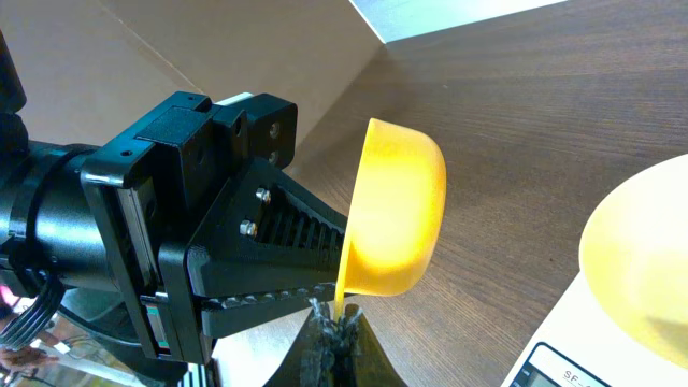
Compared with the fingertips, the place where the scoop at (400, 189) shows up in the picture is higher.
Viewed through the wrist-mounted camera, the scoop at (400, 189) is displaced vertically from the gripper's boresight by 2.8 cm up.
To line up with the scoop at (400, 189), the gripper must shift right.
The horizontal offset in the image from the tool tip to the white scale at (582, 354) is 15.0 cm to the right.
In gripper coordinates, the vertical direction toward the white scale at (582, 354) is down.
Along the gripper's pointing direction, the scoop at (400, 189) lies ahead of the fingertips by 2.4 cm.
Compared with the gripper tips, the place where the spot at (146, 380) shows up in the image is lower.
